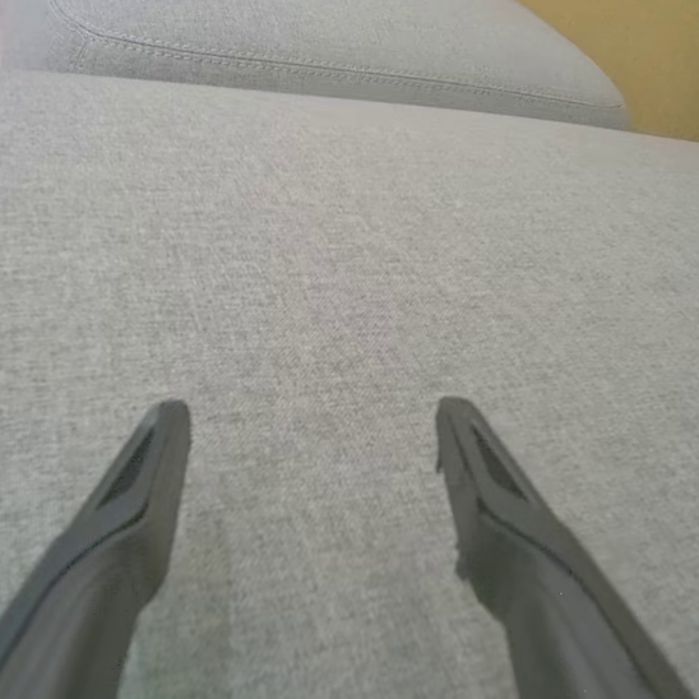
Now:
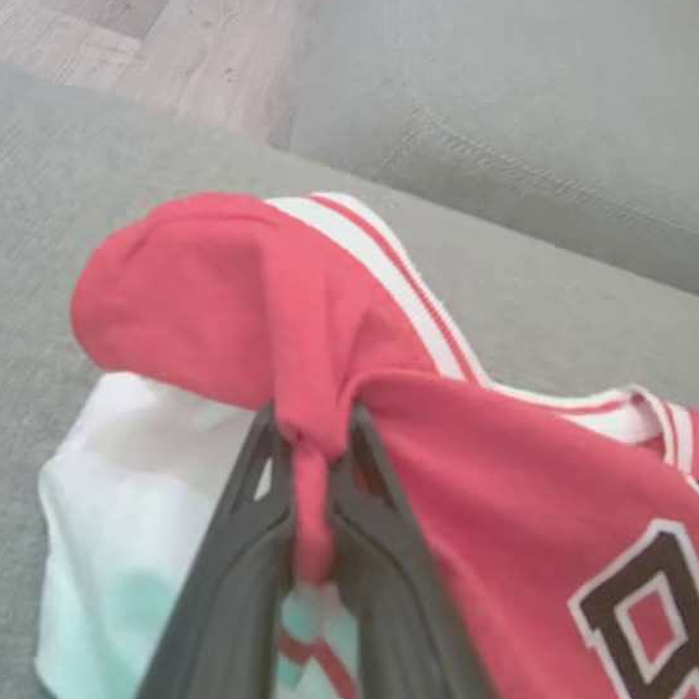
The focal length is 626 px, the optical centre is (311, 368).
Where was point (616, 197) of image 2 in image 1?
[299, 56]
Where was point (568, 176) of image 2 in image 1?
[246, 48]
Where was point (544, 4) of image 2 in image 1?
out of view
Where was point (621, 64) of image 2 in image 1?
out of view
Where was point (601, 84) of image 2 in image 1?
out of view
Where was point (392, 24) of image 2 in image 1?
out of view
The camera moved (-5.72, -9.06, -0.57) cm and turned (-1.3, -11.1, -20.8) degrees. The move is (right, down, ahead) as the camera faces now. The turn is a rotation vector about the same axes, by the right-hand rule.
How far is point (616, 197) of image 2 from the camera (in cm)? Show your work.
Same point in image 1: (299, 56)
Lens distortion: small
Corrected for the turn = (299, 56) rotated by (1.3, 11.1, 20.8) degrees = (540, 67)
Parallax in y = 67 - 197 = -130 px
Pixels from centre = 67 - 368 = -301 px
Depth = (focal length · move down - pixels from centre · move ahead) / parallax = (626 · (-9.06) - (-301) · (-0.57)) / (-130) = (-5671.56 - 171.57) / (-130) = -5843.13 / (-130) = 44.9 cm
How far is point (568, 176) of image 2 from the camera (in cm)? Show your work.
Same point in image 1: (246, 48)
Lens distortion: small
Corrected for the turn = (246, 48) rotated by (1.3, 11.1, 20.8) degrees = (489, 44)
Parallax in y = 44 - 176 = -132 px
Pixels from centre = 44 - 368 = -324 px
Depth = (focal length · move down - pixels from centre · move ahead) / parallax = (626 · (-9.06) - (-324) · (-0.57)) / (-132) = (-5671.56 - 184.68) / (-132) = -5856.24 / (-132) = 44.4 cm
